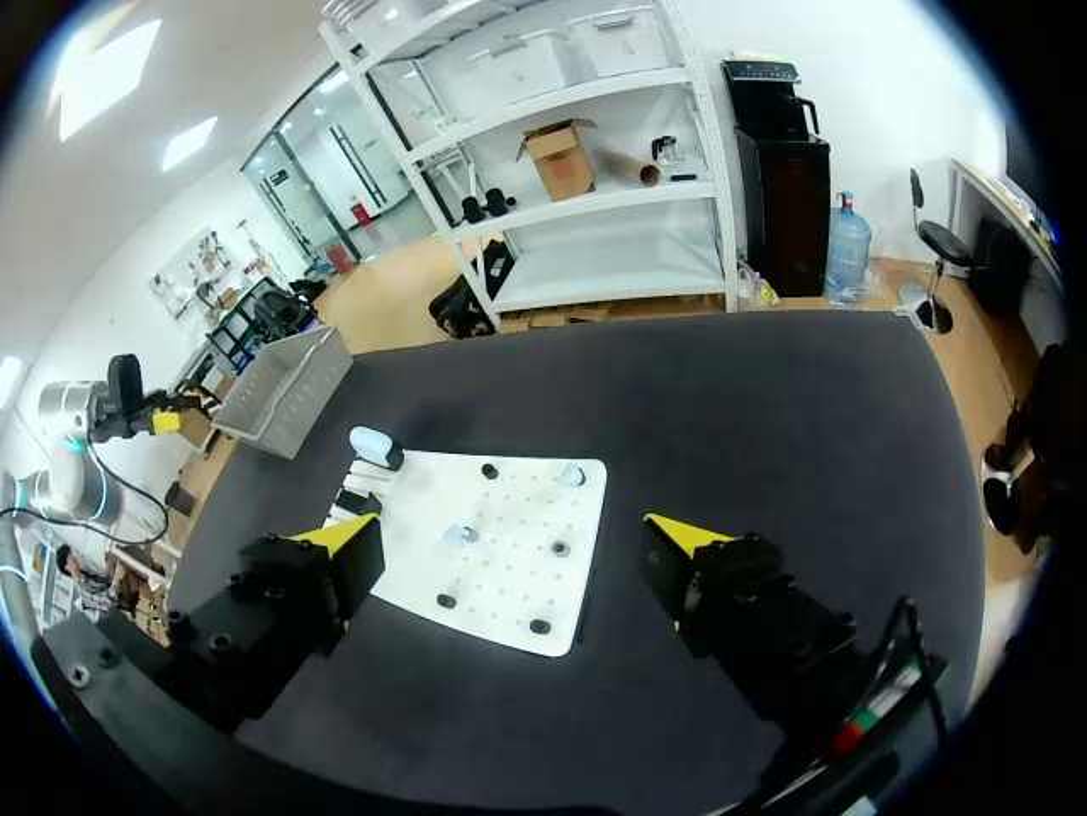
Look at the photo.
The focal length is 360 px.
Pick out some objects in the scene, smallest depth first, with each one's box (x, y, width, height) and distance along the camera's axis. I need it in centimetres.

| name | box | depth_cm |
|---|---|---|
| white pegboard | [343, 450, 263, 206] | 26.8 |
| gray plastic crate | [212, 328, 140, 131] | 45.1 |
| cardboard box | [516, 119, 80, 82] | 102.7 |
| brown cardboard tube | [598, 150, 63, 37] | 104.1 |
| white metal shelf | [452, 178, 265, 63] | 109.8 |
| white metal shelf | [494, 235, 233, 78] | 163.1 |
| black backpack | [428, 241, 85, 97] | 179.3 |

